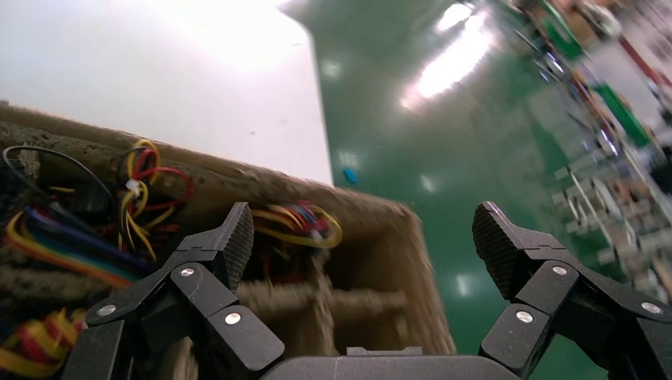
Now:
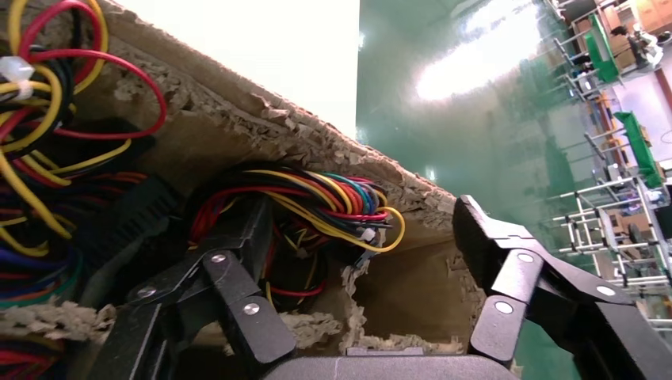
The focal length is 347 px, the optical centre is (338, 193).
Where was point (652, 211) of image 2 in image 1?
[647, 172]
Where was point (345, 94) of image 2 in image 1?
[315, 133]
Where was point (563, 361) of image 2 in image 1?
hidden
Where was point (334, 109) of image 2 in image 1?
[307, 148]
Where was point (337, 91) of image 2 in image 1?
[308, 132]
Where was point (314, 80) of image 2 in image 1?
[286, 128]
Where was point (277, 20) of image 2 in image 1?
[247, 88]
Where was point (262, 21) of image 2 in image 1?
[235, 92]
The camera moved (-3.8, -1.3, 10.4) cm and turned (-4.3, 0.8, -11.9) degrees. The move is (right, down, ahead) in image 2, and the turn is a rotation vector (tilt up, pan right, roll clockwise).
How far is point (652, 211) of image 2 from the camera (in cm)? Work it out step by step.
Match in image 1: (647, 172)
Lens distortion: small
With the camera's turn undone = (647, 172) rotated by (4.3, -0.8, 11.9) degrees = (639, 209)
Parallax in x = 639 - 652 = -13 px
Pixels from centre = 639 - 338 = 301 px
Depth = (focal length · move right - pixels from centre · move ahead) / parallax = (347 · (-3.8) - 301 · 10.4) / (-13) = (-1318.6 - 3130.4) / (-13) = -4449 / (-13) = 342.2 cm
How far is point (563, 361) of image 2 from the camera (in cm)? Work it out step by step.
Match in image 1: hidden, so can't triangulate
Depth by eye ≈ 287.1 cm
